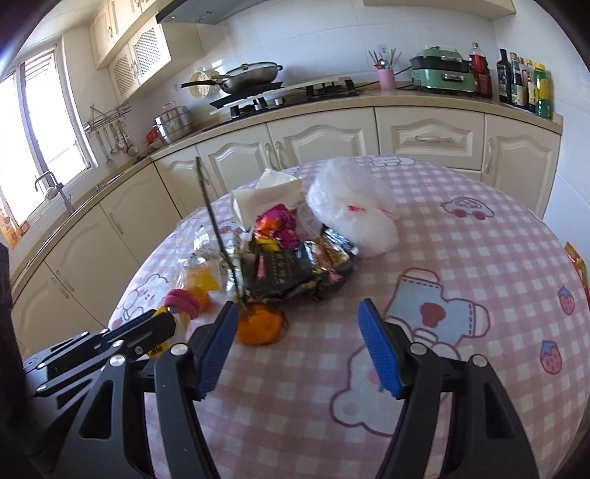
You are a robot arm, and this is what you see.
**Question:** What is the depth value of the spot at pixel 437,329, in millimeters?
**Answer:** 130 mm

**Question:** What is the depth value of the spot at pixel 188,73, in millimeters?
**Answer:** 1164 mm

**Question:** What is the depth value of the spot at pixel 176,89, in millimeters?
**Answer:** 1267 mm

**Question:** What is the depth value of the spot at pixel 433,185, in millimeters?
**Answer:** 262 mm

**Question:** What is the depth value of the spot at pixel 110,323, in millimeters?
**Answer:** 207 mm

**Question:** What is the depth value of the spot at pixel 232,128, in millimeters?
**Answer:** 827 mm

